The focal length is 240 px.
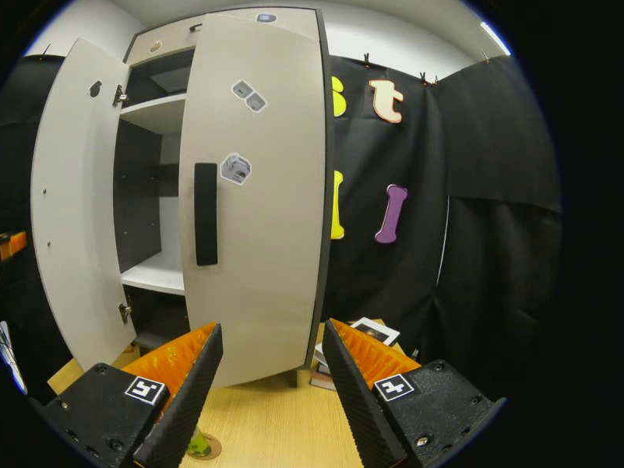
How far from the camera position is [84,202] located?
290 mm

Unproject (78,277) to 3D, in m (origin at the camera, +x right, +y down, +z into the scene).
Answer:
(-0.441, 0.091, 0.268)

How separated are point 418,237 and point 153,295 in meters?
1.162

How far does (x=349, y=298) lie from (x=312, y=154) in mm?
878

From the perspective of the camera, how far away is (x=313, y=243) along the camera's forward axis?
0.427 metres

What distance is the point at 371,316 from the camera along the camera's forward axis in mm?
1127

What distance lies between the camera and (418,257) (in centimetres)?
111.3

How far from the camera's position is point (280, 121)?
347 mm

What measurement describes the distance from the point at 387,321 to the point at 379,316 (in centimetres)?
7.0

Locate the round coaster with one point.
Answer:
(214, 450)

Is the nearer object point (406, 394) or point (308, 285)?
point (406, 394)

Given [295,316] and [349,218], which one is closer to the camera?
[295,316]

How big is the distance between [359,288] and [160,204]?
3.057 ft

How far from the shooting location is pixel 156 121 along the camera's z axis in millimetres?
442

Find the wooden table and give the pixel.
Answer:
(273,437)

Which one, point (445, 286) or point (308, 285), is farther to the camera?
point (445, 286)

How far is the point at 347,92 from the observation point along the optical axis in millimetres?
944

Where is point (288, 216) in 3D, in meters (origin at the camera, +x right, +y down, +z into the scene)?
(-0.038, -0.032, 0.390)

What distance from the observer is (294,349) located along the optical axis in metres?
0.447
